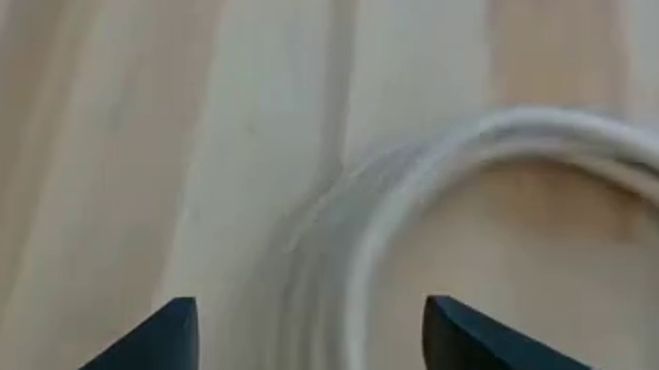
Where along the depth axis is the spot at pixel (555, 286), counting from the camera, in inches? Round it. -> 7 inches
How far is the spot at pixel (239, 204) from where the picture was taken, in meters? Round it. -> 0.18 meters
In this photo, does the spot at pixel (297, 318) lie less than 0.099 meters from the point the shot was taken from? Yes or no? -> no
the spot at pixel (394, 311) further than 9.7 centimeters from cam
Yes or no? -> yes
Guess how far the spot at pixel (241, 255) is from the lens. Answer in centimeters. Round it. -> 17 centimeters
